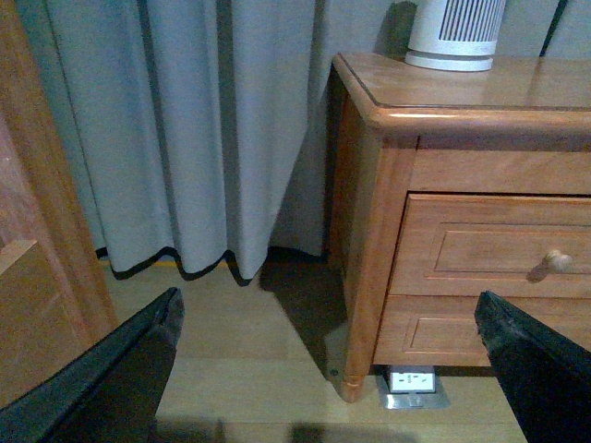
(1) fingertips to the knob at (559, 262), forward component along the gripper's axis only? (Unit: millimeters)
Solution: Approximately 265 millimetres.
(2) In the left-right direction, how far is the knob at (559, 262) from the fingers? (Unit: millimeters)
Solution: Around 295 millimetres right.
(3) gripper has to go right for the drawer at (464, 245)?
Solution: Yes
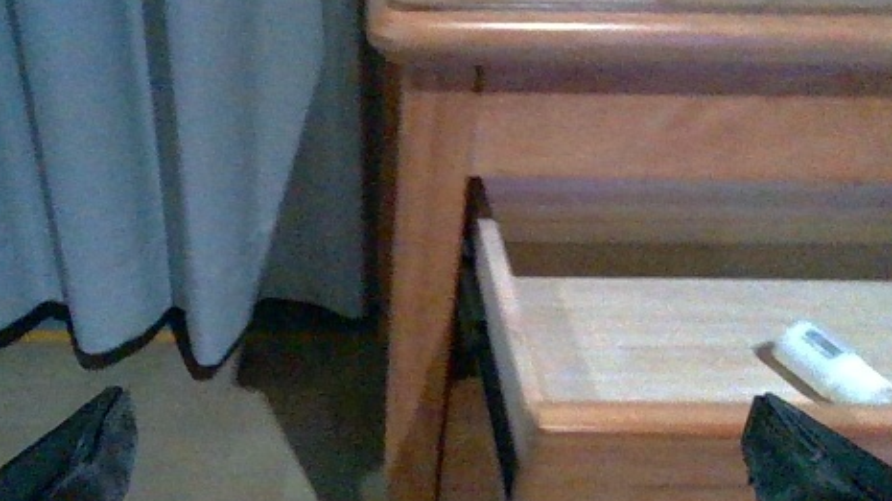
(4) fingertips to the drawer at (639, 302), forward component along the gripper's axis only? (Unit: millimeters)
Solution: Approximately 302 millimetres.
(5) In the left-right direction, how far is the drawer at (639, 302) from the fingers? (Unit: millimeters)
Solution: Around 153 millimetres right.
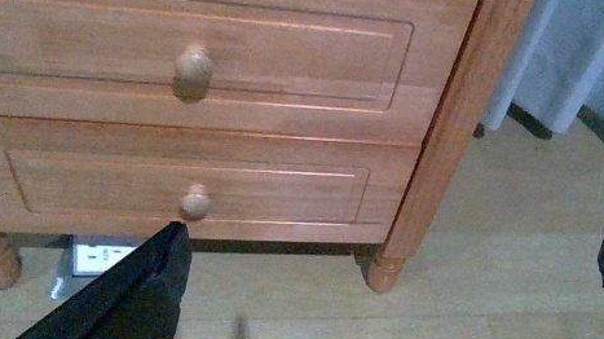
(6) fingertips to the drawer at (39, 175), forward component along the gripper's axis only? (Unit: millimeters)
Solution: Approximately 274 millimetres.
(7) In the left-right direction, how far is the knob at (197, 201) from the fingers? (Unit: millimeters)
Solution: Around 142 millimetres left.
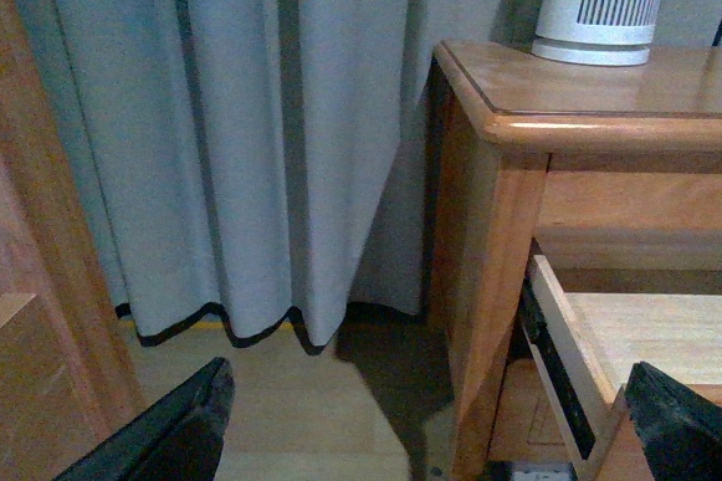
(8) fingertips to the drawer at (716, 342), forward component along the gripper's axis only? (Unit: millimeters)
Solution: Approximately 219 millimetres.
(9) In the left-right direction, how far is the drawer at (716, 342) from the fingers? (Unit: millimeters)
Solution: Around 244 millimetres right.
